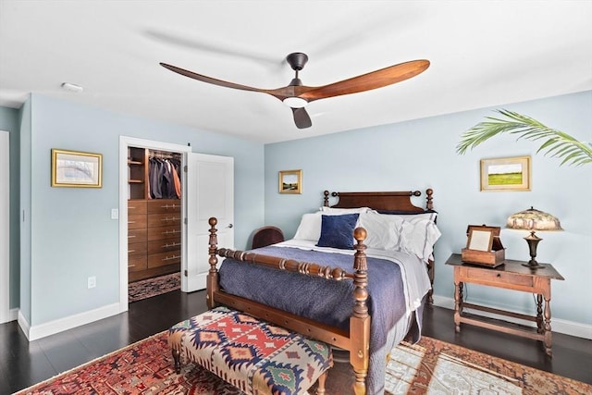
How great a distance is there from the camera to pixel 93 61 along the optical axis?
7.21 ft

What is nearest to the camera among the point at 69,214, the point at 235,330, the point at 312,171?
the point at 235,330

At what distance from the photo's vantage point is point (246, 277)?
259 centimetres

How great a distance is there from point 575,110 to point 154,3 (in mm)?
3847

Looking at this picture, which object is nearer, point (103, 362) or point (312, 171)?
point (103, 362)

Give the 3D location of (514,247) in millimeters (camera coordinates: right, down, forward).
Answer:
(2448, 559, 3176)

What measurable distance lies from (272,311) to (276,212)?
310 cm

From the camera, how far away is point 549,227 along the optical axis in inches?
102

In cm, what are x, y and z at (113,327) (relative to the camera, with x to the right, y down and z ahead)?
(-200, 142, 310)

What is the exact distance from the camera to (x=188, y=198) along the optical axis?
4191mm

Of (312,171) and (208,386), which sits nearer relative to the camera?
(208,386)

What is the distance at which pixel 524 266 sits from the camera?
9.30 feet

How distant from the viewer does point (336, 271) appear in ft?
6.43

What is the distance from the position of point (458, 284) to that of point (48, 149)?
4.50 metres

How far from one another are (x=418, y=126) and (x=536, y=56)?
1.64 m

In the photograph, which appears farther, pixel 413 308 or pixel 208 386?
pixel 413 308

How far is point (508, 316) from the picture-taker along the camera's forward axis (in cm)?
304

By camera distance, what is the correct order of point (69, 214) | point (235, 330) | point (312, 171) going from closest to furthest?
point (235, 330) < point (69, 214) < point (312, 171)

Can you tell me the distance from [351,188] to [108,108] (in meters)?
3.37

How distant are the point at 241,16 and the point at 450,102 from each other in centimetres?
252

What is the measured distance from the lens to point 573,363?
7.85 ft

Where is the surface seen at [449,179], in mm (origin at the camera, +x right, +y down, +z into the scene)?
(1921, -221, 3562)

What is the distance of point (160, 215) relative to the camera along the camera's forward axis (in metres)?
5.08
